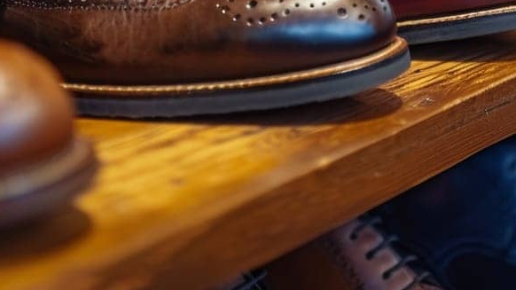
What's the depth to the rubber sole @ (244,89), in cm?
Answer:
85.6 centimeters
